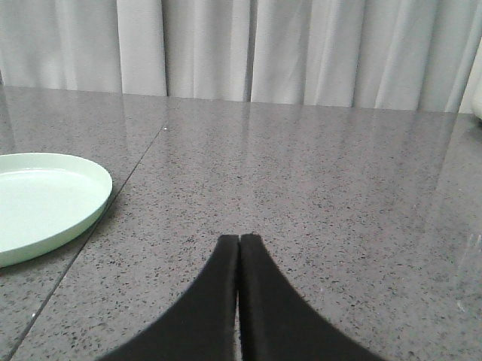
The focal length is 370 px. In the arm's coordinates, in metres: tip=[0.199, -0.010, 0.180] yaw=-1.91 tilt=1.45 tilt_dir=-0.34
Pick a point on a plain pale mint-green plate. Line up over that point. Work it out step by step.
Plain pale mint-green plate: pixel (54, 195)
Where the gripper would land: (239, 259)
Offset right in the picture ≈ -0.175 m
Offset up in the picture ≈ 0.225 m
Picture right, in the arm's axes = (cos(yaw), sin(yaw)) = (cos(-1.91), sin(-1.91)) = (-0.333, -0.943)
Picture up, in the arm's axes = (-sin(yaw), cos(yaw)) = (0.943, -0.333)
Move = offset right · picture right + offset up · picture up = -0.175 · (-0.333, -0.943) + 0.225 · (0.943, -0.333) = (0.270, 0.090) m
Target = tip + move = (0.199, -0.010) + (0.270, 0.090) = (0.469, 0.080) m
Length of the move = √(0.270² + 0.090²) = 0.285 m
Lined up before moving (within 0.02 m)? 0.285 ≥ 0.02, so no
